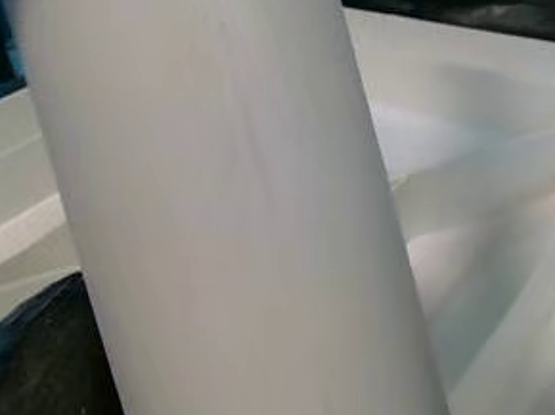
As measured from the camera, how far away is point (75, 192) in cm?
7.4

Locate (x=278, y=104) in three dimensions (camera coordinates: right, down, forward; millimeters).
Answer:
(0, -9, 69)

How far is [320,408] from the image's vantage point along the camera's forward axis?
7.2 cm

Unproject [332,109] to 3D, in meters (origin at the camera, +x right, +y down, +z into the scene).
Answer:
(0.005, -0.009, 0.073)

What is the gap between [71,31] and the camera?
6.8cm

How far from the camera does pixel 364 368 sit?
7.4 cm

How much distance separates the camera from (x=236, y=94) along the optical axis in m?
0.068

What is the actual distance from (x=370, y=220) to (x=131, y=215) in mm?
23

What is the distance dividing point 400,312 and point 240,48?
3.1cm

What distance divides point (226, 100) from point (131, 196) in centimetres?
1.2

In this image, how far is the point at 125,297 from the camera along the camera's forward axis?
7.4cm

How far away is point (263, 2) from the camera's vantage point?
0.068 m

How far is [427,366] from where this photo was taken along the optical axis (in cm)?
8.2

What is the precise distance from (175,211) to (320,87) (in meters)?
0.018

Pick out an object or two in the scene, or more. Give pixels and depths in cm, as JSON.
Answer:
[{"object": "leg", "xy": [244, 192], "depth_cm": 6.9}]
